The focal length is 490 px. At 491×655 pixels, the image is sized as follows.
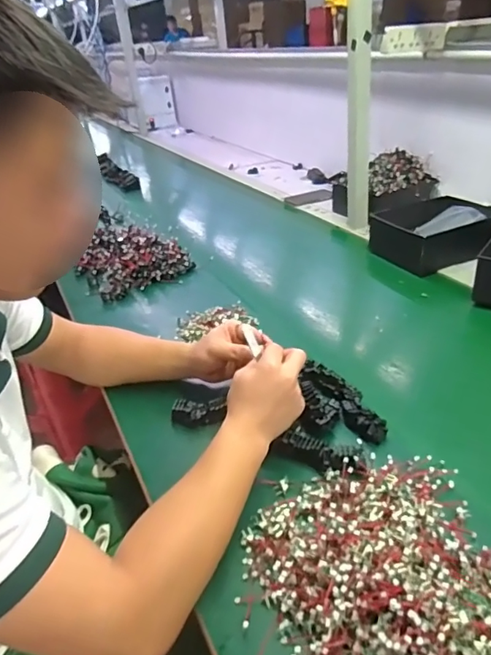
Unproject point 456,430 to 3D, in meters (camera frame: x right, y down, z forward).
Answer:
(0.411, 0.200, 0.921)

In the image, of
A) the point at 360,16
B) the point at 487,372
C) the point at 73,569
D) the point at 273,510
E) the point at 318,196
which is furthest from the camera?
the point at 318,196

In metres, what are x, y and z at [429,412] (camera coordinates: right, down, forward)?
(0.377, 0.175, 0.975)

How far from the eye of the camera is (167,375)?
73.2cm

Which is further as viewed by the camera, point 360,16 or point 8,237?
point 360,16

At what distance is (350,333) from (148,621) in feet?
3.465

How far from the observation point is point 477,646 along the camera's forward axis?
1.224ft

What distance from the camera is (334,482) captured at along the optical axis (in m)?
0.546

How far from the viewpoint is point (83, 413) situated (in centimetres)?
167.0

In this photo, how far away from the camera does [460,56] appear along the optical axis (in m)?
1.165

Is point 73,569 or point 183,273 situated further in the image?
point 183,273

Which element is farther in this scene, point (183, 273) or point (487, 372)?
point (183, 273)

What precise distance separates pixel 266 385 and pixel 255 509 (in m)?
0.137

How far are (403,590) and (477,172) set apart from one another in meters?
1.138

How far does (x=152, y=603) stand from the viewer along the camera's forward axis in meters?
0.422

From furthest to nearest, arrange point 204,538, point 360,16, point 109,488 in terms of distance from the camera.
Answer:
point 360,16
point 109,488
point 204,538

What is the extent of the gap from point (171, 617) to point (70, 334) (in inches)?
17.58

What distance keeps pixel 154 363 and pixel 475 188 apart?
0.990 metres

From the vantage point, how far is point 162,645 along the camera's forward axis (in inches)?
16.83

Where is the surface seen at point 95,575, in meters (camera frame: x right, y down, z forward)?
(-0.123, 0.205, 0.412)

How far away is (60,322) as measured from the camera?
2.448 ft

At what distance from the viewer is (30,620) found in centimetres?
38.1

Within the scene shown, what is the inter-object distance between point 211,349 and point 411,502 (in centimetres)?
32.2
